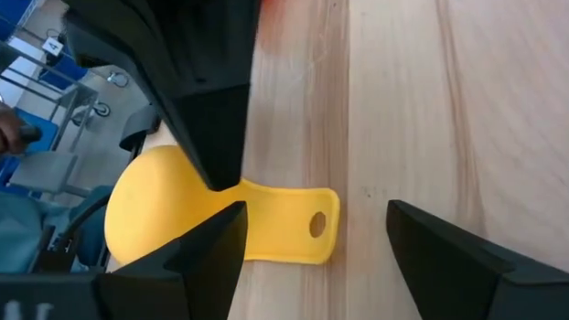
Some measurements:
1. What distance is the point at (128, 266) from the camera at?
about 61 millimeters
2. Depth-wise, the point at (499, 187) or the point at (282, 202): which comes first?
the point at (499, 187)
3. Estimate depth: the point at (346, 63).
about 133 millimeters
